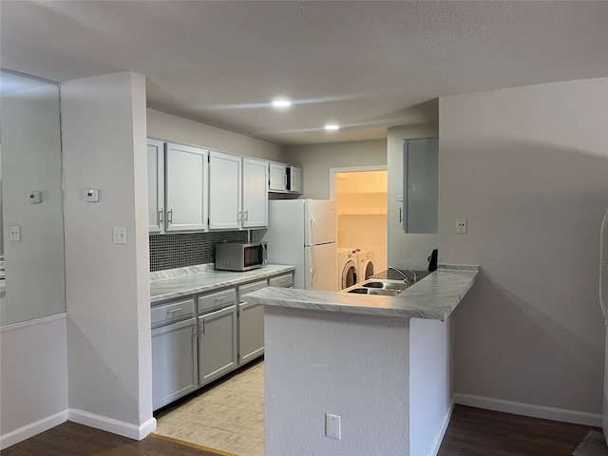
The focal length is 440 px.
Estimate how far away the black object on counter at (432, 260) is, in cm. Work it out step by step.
Edge pixels: (433, 249), (432, 272)
Real size: about 20.6 cm
Apparent size = sqrt((433 - 432)^2 + (272 - 249)^2) = 23 px
Distance = focal length * real size / apparent size = 440 * 20.6 / 23 = 394.1 cm
